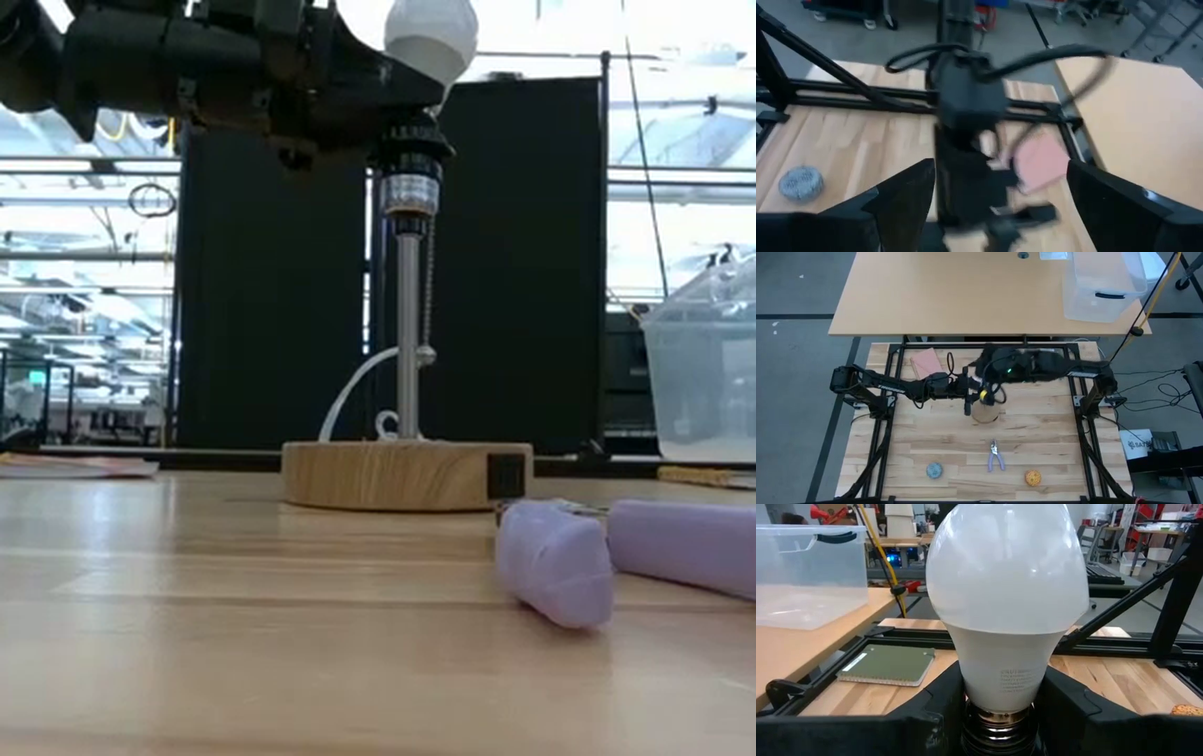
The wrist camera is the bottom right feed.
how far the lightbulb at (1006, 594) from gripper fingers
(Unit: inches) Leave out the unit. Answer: 2.3
